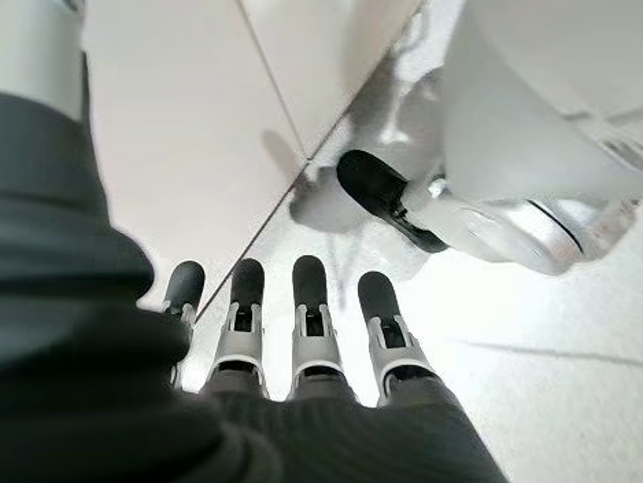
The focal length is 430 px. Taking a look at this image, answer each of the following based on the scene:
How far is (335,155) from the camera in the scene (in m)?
0.561

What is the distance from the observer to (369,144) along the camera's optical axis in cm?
56.6

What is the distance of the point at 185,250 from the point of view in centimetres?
39.9

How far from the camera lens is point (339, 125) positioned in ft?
1.856

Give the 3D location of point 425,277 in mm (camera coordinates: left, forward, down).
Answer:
(-120, 541, 40)

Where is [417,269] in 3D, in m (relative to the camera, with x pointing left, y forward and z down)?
(-0.111, 0.543, 0.031)

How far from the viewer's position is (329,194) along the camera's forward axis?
55.5cm

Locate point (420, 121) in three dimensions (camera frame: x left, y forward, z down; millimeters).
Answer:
(-127, 571, -159)

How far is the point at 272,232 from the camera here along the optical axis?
550 mm

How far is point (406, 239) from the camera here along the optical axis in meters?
0.548

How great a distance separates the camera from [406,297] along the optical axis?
0.538 m

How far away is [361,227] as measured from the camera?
551mm
